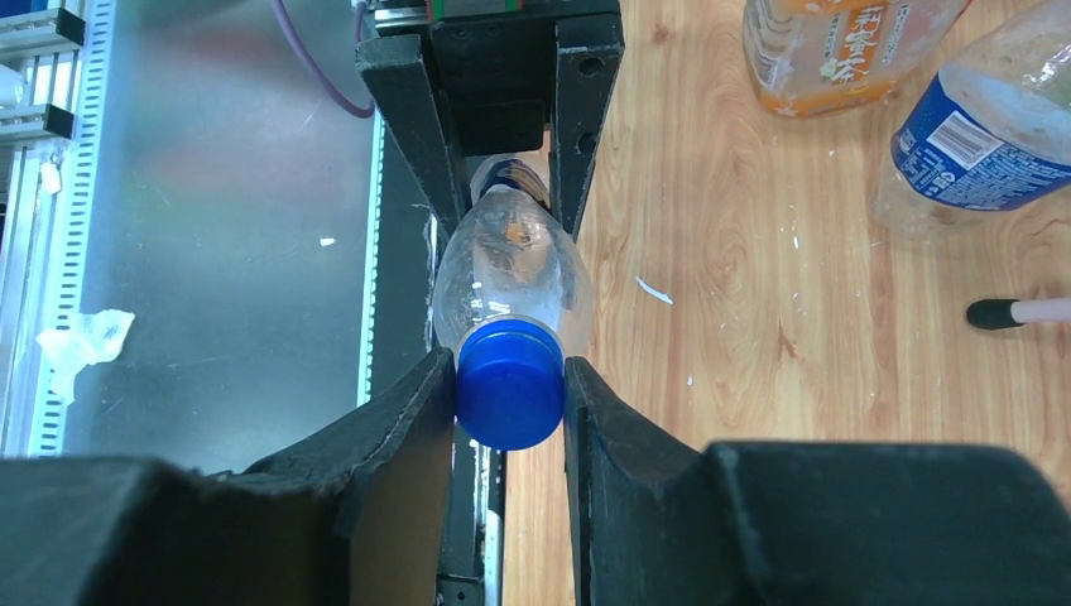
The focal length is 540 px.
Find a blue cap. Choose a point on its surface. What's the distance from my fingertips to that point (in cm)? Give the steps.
Where the fingertips would meet: at (508, 365), depth: about 14.9 cm
Blue cap: at (509, 385), depth: about 13.3 cm
Ahead = object depth - fingertip depth = 13.3 - 14.9 = -1.6 cm
Right of the fingertips: about 0.1 cm
Down from the fingertips: about 0.3 cm
Straight-line distance = sqrt(ahead^2 + right^2 + down^2) = sqrt((-1.6)^2 + 0.1^2 + 0.3^2) = 1.6 cm
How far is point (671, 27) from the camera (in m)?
0.432
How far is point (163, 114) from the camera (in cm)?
56.3
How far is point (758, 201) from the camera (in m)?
0.398
